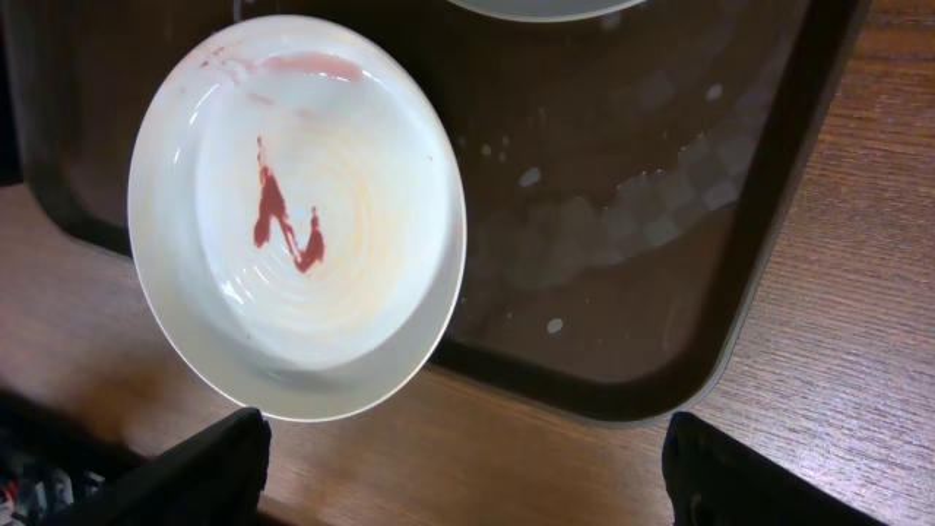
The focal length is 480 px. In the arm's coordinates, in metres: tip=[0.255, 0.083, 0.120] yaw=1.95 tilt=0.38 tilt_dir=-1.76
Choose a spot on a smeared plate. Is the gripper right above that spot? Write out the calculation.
Smeared plate: at (297, 197)
Spot straight below the gripper: (556, 278)
Error right in the image: about -0.130 m
Error up in the image: about 0.033 m
Image right, in the arm's axes = (cos(yaw), sin(yaw)) = (cos(1.95), sin(1.95)) = (-0.370, 0.929)
Image up, in the arm's axes = (-sin(yaw), cos(yaw)) = (-0.929, -0.370)
Move = error right * image right + error up * image up = -0.130 * (-0.370, 0.929) + 0.033 * (-0.929, -0.370) = (0.017, -0.133) m
Goal = tip + move = (0.255, 0.083) + (0.017, -0.133) = (0.272, -0.050) m
Distance to move = sqrt(0.017^2 + (-0.133)^2) = 0.134 m
Lined up (within 0.02 m)? 0.134 >= 0.02, so no
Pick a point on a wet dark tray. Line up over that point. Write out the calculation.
Wet dark tray: at (631, 117)
Spot straight below the gripper: (556, 278)
Error right in the image: about 0.026 m
Error up in the image: about 0.069 m
Image right, in the arm's axes = (cos(yaw), sin(yaw)) = (cos(1.95), sin(1.95)) = (-0.370, 0.929)
Image up, in the arm's axes = (-sin(yaw), cos(yaw)) = (-0.929, -0.370)
Move = error right * image right + error up * image up = 0.026 * (-0.370, 0.929) + 0.069 * (-0.929, -0.370) = (-0.074, -0.001) m
Goal = tip + move = (0.255, 0.083) + (-0.074, -0.001) = (0.181, 0.082) m
Distance to move = sqrt((-0.074)^2 + (-0.001)^2) = 0.074 m
Lined up before the move (within 0.02 m)? 0.074 >= 0.02, so no
